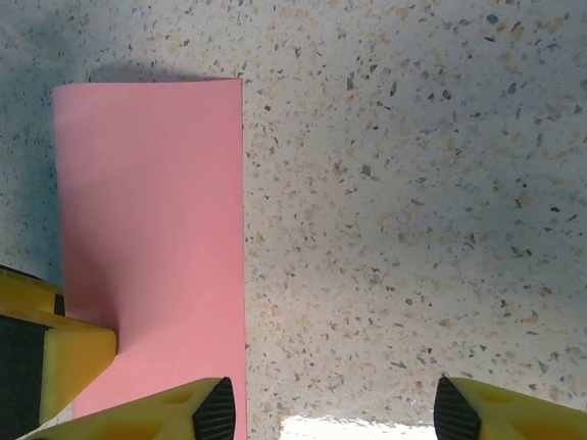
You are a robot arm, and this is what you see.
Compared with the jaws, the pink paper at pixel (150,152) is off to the left.
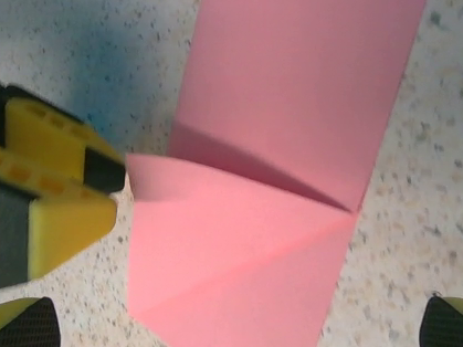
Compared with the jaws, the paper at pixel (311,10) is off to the right.
